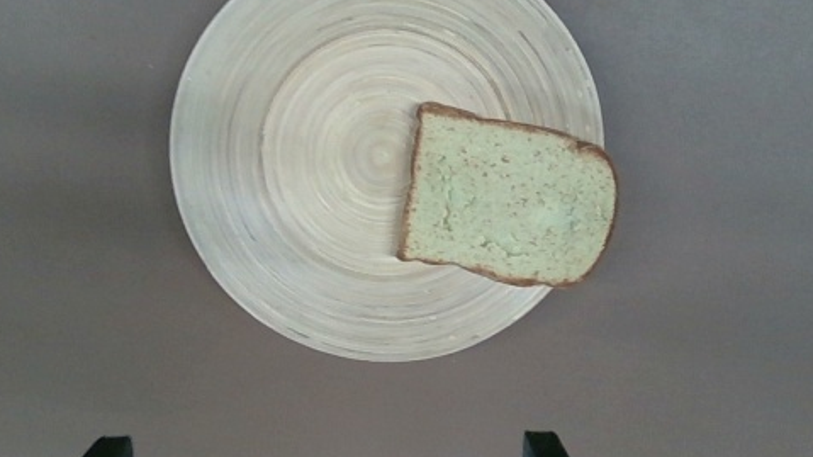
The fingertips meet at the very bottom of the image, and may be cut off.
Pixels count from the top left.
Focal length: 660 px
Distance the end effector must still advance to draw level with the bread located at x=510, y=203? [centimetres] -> Roughly 29.3 cm
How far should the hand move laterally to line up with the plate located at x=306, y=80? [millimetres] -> 39 mm to the left
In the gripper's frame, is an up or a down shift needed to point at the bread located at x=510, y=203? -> Up
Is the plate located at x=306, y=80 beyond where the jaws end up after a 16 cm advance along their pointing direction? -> Yes
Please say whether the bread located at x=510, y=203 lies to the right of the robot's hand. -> Yes
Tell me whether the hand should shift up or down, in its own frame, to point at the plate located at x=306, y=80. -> Up
